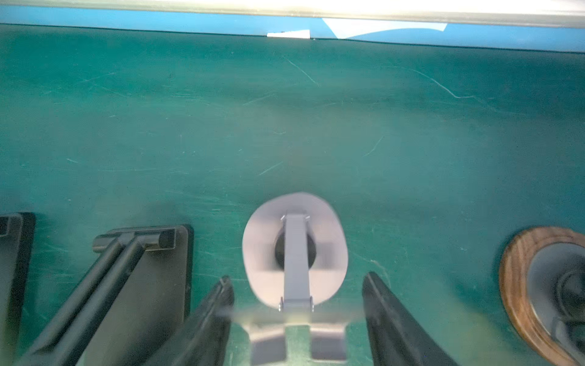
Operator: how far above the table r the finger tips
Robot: 7.4 cm
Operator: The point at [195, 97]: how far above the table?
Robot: 0.0 cm
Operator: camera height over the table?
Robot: 17.8 cm
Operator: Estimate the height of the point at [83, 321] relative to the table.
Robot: 6.1 cm
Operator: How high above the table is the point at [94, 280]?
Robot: 4.6 cm
